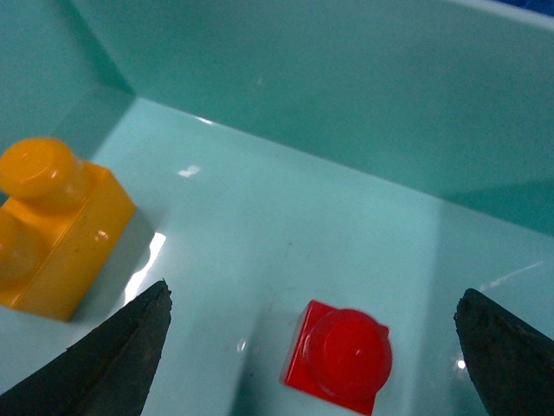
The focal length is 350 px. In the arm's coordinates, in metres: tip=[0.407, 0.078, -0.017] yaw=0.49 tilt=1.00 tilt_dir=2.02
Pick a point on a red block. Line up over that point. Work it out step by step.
Red block: pixel (340, 354)
Going straight down, the gripper lands at: (292, 330)
Gap right in the image ≈ 0.010 m
Gap up in the image ≈ -0.015 m
Image right, in the arm's axes = (cos(yaw), sin(yaw)) = (cos(0.49), sin(0.49)) = (0.882, 0.471)
Image up, in the arm's axes = (-sin(yaw), cos(yaw)) = (-0.471, 0.882)
Move = gap right * image right + gap up * image up = 0.010 * (0.882, 0.471) + (-0.015) * (-0.471, 0.882) = (0.016, -0.009) m
Goal = tip + move = (0.407, 0.078) + (0.016, -0.009) = (0.423, 0.069) m
Length of the move = sqrt(0.016^2 + (-0.009)^2) = 0.018 m
Already lined up (within 0.02 m)? 0.018 < 0.02, so yes
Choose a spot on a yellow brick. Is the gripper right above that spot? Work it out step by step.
Yellow brick: pixel (53, 230)
Going straight down, the gripper lands at: (292, 330)
Gap right in the image ≈ -0.095 m
Gap up in the image ≈ 0.028 m
Image right, in the arm's axes = (cos(yaw), sin(yaw)) = (cos(0.49), sin(0.49)) = (0.882, 0.471)
Image up, in the arm's axes = (-sin(yaw), cos(yaw)) = (-0.471, 0.882)
Move = gap right * image right + gap up * image up = -0.095 * (0.882, 0.471) + 0.028 * (-0.471, 0.882) = (-0.097, -0.020) m
Goal = tip + move = (0.407, 0.078) + (-0.097, -0.020) = (0.310, 0.058) m
Length of the move = sqrt((-0.097)^2 + (-0.020)^2) = 0.099 m
Lined up (within 0.02 m)? 0.099 >= 0.02, so no
